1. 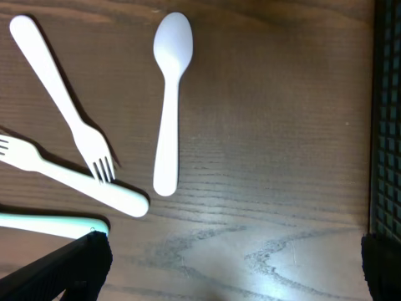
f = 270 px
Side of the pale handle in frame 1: left.
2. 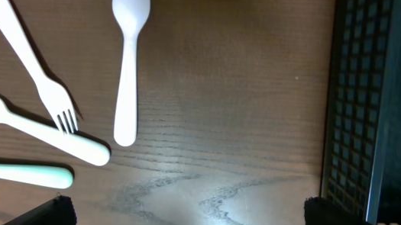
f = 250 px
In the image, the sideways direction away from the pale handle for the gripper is right.
